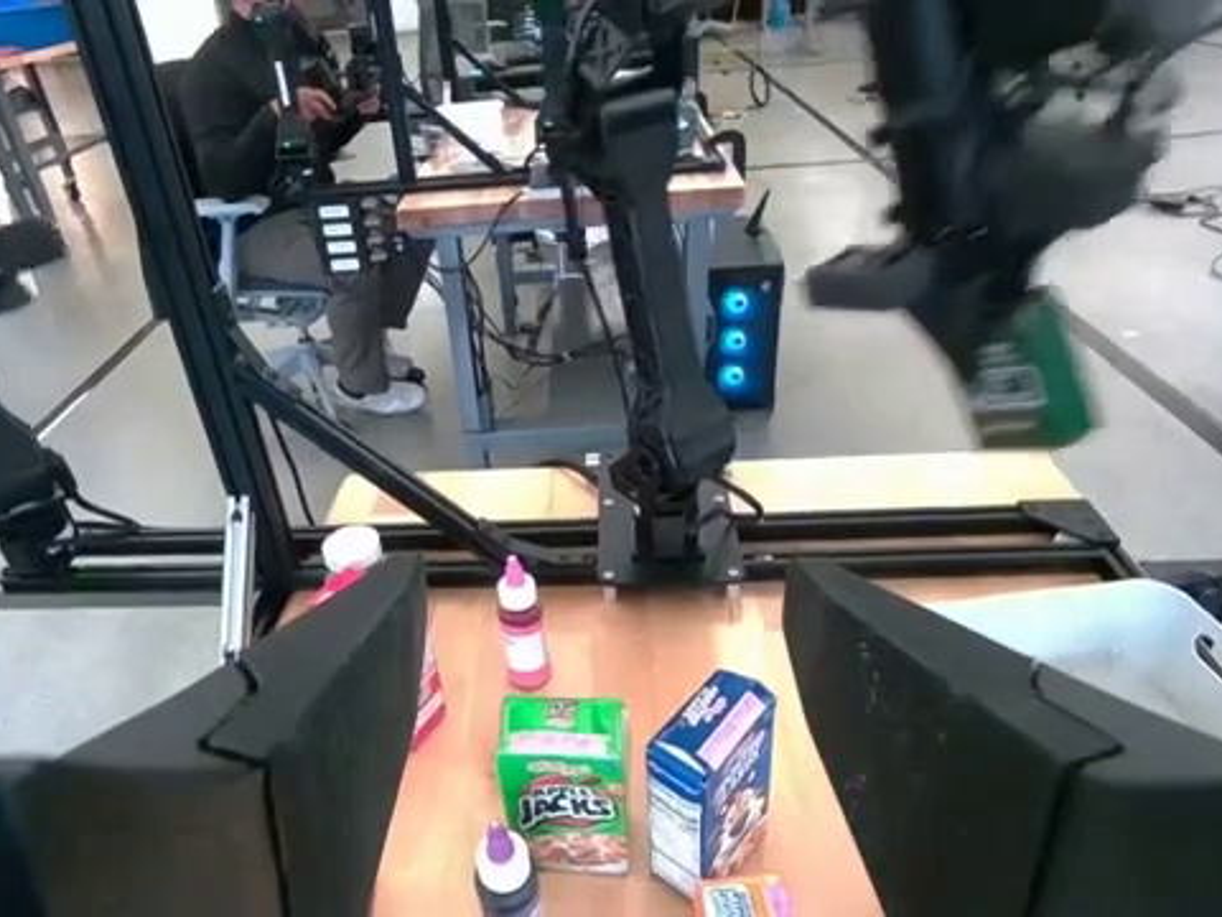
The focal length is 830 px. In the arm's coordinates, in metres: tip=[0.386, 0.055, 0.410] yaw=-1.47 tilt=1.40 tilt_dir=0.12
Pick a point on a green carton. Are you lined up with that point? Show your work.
Green carton: pixel (1029, 380)
Where the gripper would land if lowered straight down: below the image
Gap right in the image ~ 0.227 m
Gap up in the image ~ 0.296 m
Image right, in the arm's axes = (cos(yaw), sin(yaw)) = (cos(-1.47), sin(-1.47)) = (0.101, -0.995)
Image up, in the arm's axes = (-sin(yaw), cos(yaw)) = (0.995, 0.101)
Move = gap right * image right + gap up * image up = 0.227 * (0.101, -0.995) + 0.296 * (0.995, 0.101) = (0.317, -0.196) m
Target = tip + move = (0.386, 0.055) + (0.317, -0.196) = (0.703, -0.141) m
Length of the move = sqrt(0.317**2 + (-0.196)**2) = 0.373 m
Lined up (within 0.02 m)? 0.373 >= 0.02, so no
